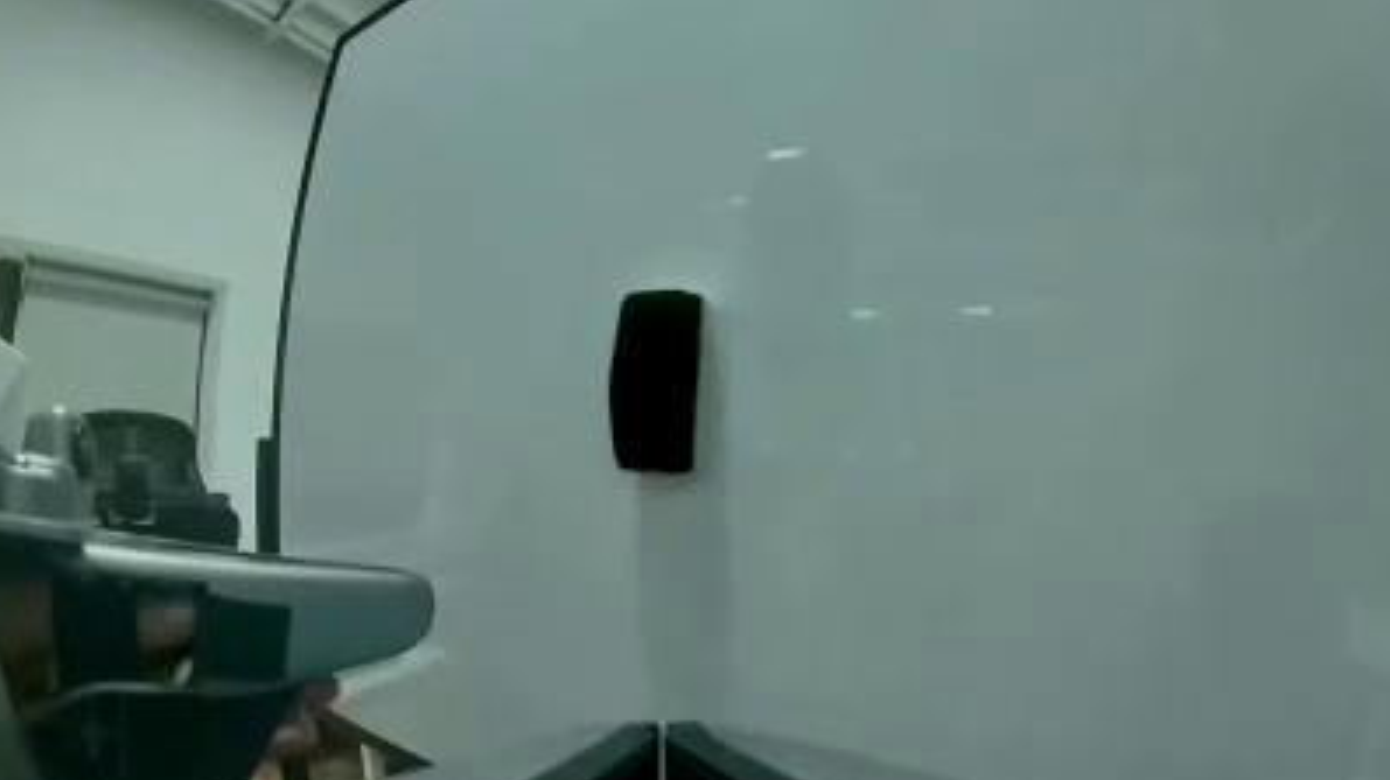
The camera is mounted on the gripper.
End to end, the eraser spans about 11.0 cm.
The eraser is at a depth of 31.2 cm.
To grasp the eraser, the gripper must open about 5.3 cm.
